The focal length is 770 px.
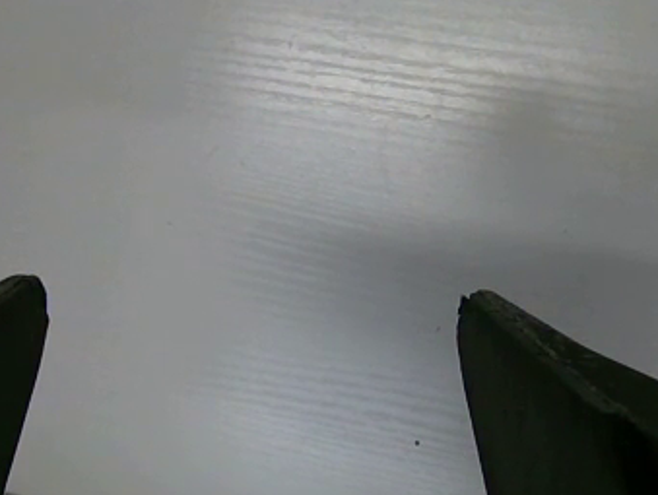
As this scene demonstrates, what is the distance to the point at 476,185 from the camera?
0.267m

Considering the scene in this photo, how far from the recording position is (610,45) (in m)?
0.250

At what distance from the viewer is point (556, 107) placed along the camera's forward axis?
0.257 m

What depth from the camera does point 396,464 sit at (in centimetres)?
28.9

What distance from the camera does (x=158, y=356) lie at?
0.306 meters

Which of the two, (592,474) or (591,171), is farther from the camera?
(591,171)

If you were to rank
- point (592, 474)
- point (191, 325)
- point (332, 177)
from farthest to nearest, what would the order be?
1. point (191, 325)
2. point (332, 177)
3. point (592, 474)

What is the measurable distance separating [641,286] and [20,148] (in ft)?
0.794

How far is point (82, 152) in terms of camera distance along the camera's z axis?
300 mm

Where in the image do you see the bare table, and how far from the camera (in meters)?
(433,33), 0.262 meters

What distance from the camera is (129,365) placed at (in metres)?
0.310

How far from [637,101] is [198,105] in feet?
0.503

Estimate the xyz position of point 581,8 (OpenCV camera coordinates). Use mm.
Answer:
(82, -78, 250)

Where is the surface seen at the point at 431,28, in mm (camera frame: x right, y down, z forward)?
(35, -76, 262)

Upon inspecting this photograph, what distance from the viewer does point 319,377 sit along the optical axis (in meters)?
0.291

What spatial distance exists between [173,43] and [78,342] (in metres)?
0.129

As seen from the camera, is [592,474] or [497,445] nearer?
[592,474]

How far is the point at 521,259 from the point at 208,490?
0.154 meters
